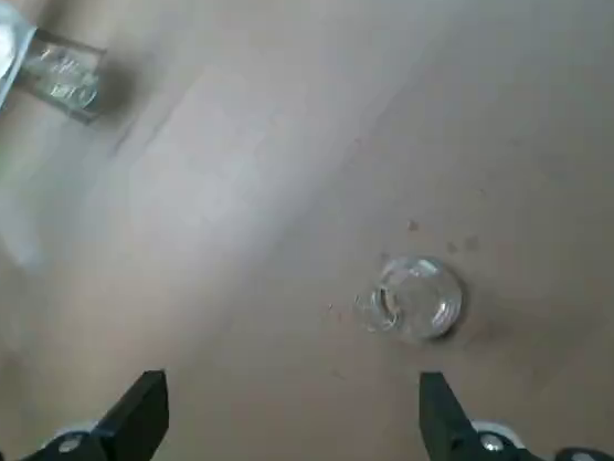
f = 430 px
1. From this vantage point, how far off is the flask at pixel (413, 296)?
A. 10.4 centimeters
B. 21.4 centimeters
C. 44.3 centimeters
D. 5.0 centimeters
C
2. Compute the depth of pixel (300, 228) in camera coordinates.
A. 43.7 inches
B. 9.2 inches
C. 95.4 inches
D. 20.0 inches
D
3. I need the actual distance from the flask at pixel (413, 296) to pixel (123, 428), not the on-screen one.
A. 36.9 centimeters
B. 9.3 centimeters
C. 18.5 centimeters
A
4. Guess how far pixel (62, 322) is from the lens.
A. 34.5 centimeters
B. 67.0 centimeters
B
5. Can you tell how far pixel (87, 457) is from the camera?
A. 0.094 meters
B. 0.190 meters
A
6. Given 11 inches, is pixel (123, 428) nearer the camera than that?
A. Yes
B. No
A
